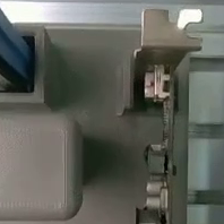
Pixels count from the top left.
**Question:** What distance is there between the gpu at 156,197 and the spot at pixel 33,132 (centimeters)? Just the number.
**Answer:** 9

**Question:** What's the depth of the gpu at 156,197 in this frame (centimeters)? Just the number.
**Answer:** 19

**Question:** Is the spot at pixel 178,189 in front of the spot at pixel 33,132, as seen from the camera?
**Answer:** No

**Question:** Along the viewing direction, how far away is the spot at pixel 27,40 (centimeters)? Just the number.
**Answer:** 23

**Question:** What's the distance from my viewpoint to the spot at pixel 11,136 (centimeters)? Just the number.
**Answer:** 12

